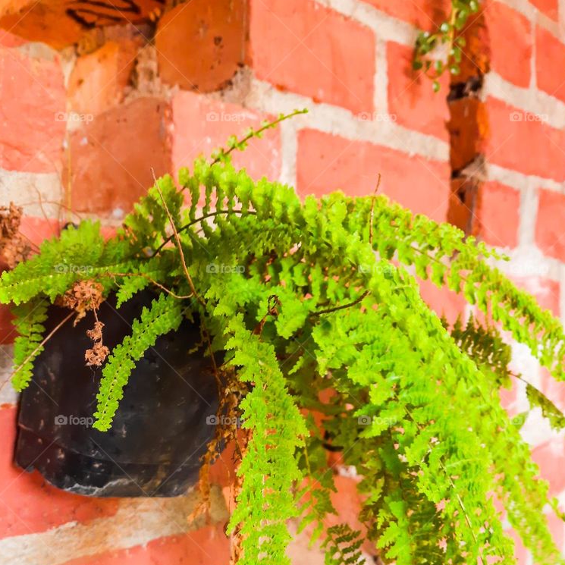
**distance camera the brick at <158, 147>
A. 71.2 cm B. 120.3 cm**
A. 71.2 cm

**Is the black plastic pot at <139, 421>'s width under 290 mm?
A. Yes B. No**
A. Yes

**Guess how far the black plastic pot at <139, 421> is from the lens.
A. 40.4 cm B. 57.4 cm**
B. 57.4 cm

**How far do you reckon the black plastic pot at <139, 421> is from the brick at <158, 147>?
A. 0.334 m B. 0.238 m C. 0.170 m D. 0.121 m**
B. 0.238 m

